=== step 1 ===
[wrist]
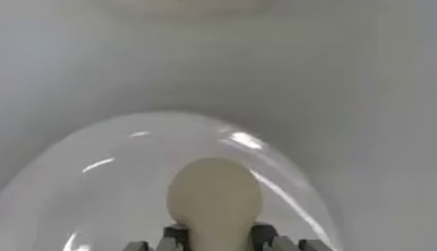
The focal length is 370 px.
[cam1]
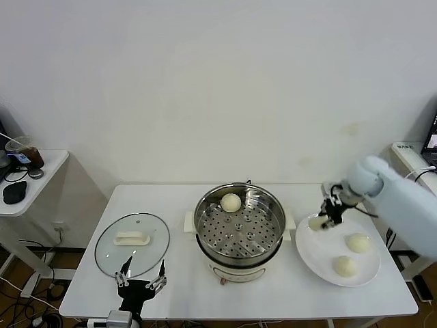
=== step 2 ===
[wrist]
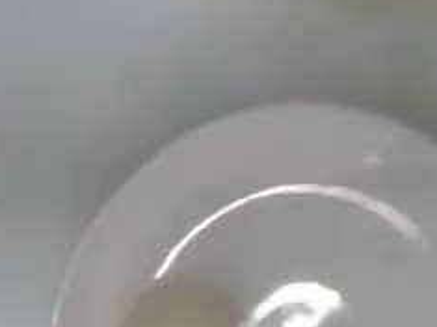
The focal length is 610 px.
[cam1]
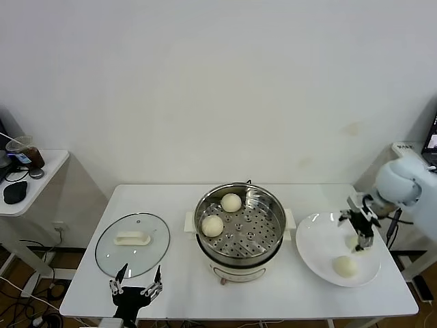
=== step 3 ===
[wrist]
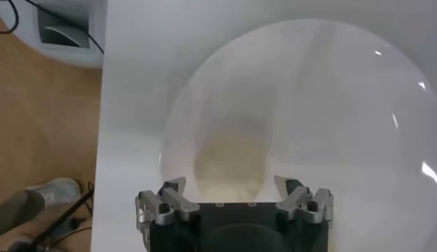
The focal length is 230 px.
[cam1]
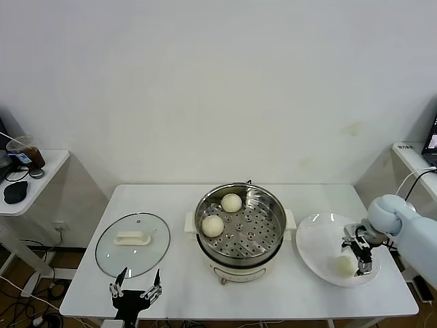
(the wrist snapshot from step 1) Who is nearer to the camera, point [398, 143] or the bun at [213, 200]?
bun at [213, 200]
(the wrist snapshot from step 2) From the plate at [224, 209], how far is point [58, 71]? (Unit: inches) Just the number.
5.2
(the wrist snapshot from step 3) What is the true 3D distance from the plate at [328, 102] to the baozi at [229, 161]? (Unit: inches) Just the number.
5.0
